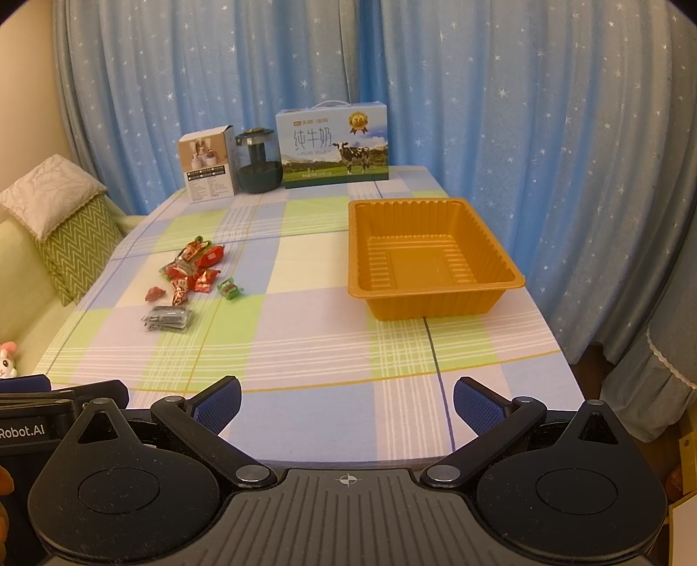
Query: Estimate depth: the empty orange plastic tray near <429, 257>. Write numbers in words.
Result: Twenty-one inches.
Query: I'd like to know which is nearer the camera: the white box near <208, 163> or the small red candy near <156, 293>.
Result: The small red candy.
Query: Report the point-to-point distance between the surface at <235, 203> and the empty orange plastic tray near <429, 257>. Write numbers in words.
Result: Twenty inches.
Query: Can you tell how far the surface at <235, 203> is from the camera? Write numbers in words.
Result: Thirty inches.
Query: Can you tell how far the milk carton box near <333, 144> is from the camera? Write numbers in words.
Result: Thirty inches.
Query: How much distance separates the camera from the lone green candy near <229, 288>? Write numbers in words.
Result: Nineteen inches.
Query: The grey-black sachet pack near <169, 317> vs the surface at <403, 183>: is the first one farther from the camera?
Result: Nope.
